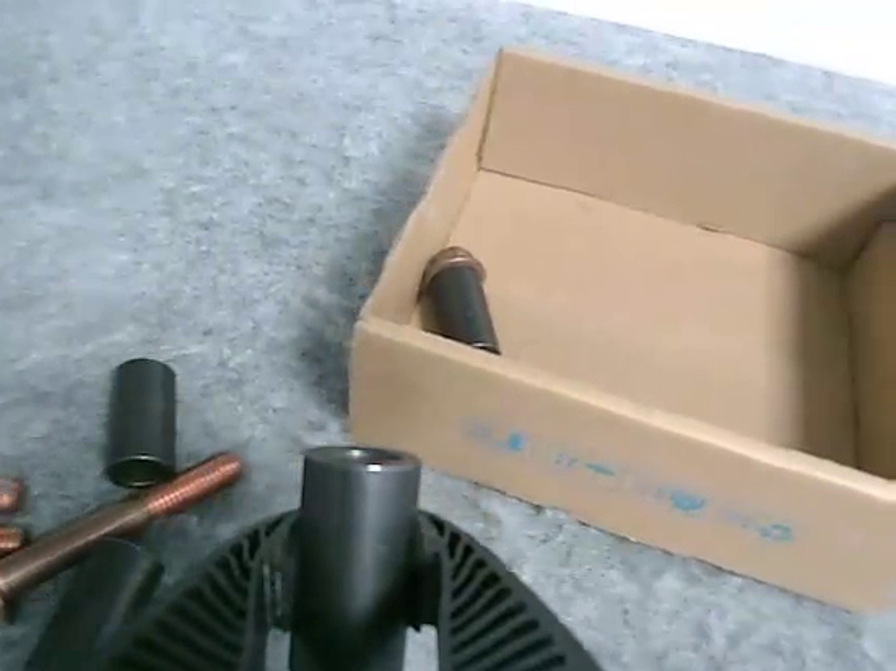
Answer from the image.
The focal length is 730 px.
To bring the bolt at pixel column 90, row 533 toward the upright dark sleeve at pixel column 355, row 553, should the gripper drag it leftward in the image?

no

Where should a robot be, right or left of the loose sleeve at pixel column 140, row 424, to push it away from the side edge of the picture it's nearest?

left

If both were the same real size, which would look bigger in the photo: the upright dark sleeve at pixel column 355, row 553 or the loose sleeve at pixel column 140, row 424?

the upright dark sleeve

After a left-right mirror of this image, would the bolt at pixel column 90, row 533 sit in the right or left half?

right

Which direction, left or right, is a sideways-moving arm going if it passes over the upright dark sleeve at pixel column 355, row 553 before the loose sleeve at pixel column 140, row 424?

left

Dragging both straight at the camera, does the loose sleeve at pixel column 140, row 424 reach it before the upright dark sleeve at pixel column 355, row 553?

no

